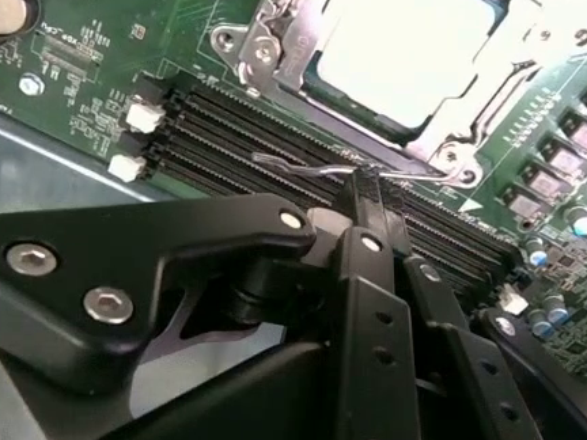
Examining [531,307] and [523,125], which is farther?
[531,307]

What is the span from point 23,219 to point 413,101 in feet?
0.404

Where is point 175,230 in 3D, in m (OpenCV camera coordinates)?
(-0.020, 0.002, 0.093)

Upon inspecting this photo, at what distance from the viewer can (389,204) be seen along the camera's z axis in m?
0.149

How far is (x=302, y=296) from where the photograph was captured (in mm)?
111

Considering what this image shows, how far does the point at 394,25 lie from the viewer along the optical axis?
0.515ft

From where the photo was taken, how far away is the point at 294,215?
0.378 ft

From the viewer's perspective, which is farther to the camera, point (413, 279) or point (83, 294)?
point (413, 279)

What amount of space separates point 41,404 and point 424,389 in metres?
0.058

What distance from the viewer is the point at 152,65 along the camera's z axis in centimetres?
18.0

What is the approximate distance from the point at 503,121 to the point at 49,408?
0.158m

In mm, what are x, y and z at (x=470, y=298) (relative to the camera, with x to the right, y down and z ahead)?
(72, 32, 213)

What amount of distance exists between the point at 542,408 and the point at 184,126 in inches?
5.52

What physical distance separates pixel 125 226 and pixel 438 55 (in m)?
0.113

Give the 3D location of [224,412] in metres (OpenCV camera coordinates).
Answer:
(-0.009, 0.025, 0.069)

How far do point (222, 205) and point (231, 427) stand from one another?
0.048 metres

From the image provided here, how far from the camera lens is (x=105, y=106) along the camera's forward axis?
19.0 centimetres

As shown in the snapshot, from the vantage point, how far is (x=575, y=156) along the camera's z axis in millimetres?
174

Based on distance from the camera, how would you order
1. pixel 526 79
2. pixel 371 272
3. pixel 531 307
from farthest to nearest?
pixel 531 307 > pixel 526 79 > pixel 371 272

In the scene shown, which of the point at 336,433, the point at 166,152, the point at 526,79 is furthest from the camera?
the point at 166,152

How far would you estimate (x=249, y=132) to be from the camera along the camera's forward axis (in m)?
0.188

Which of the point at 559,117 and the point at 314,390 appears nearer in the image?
the point at 314,390

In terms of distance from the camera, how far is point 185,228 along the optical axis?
95mm
